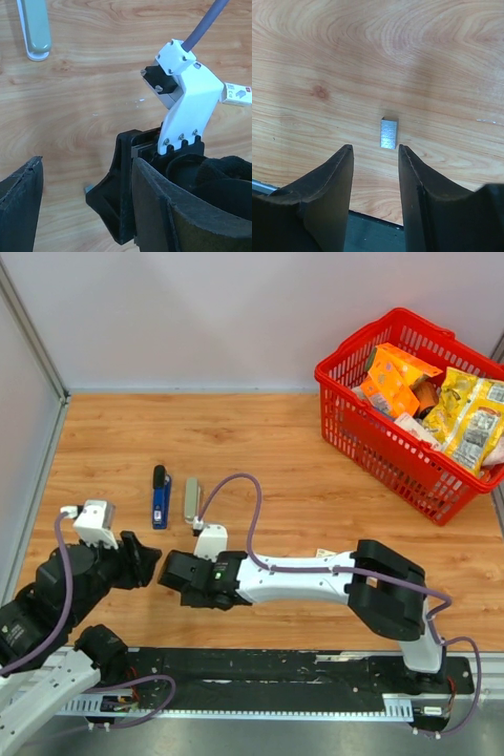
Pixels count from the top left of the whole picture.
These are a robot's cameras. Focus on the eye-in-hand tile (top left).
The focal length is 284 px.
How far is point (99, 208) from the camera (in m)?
0.288
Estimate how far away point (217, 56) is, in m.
0.490
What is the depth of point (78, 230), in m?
0.346
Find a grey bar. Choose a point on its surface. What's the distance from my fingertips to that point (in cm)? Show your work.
Where the fingertips would meet: pixel (86, 161), depth ≈ 14.9 cm
Grey bar: pixel (34, 13), depth ≈ 35.0 cm
Forward = object depth - fingertip depth = 35.0 - 14.9 = 20.1 cm
Right of the fingertips ≈ -6.6 cm
Down from the fingertips ≈ -16.0 cm
Total distance = √(forward² + right² + down²) = √(20.1² + (-6.6)² + (-16.0)²) = 26.5 cm
